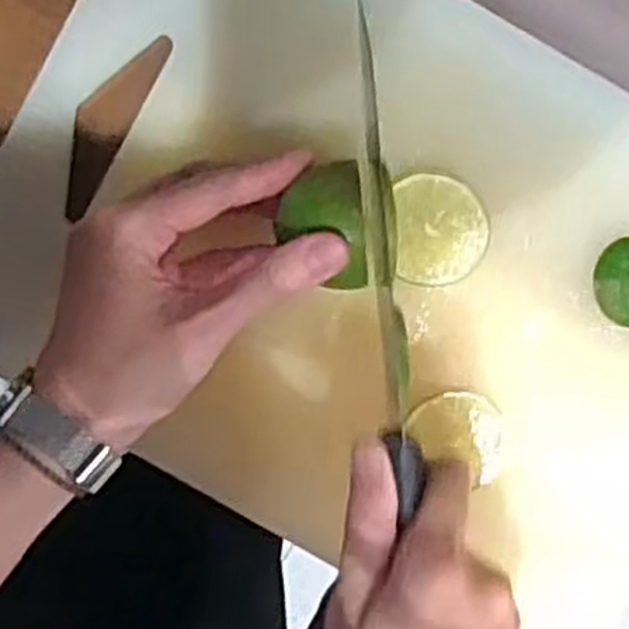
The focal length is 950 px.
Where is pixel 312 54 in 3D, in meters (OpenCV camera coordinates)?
(-0.001, -0.112, 0.405)

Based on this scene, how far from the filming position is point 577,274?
406 millimetres

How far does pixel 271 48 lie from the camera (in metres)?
0.408

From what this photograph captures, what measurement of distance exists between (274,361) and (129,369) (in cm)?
9.8

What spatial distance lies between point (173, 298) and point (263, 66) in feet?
0.383

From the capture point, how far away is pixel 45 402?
35.0 cm

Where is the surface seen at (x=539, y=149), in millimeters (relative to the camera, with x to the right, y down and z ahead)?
(97, -71, 401)

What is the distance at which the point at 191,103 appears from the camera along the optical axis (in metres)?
0.418

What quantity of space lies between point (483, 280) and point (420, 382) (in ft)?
0.174

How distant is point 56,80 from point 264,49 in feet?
0.304

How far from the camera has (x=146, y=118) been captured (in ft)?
1.380

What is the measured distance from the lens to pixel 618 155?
39.8 centimetres

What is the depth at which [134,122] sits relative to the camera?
0.422 m

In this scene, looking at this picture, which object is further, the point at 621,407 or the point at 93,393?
the point at 621,407

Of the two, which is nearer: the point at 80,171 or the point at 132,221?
the point at 132,221

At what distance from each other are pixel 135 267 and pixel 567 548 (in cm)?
22.5

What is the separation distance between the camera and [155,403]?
13.93 inches

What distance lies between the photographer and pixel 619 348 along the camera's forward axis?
40.6 centimetres

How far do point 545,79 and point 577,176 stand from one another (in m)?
0.044

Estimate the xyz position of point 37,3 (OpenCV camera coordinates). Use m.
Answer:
(-0.123, -0.138, 0.423)

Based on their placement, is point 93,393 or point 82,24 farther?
point 82,24
